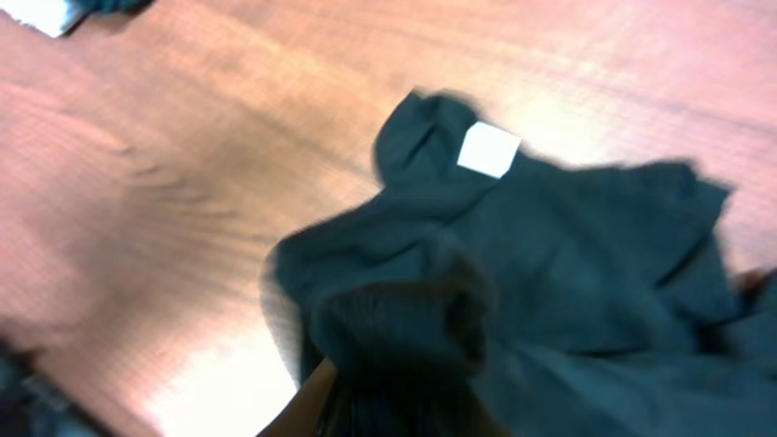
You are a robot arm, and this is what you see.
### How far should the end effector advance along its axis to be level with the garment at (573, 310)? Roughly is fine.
160 millimetres

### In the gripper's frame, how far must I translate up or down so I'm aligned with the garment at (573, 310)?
109 millimetres down

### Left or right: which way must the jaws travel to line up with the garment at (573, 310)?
Right

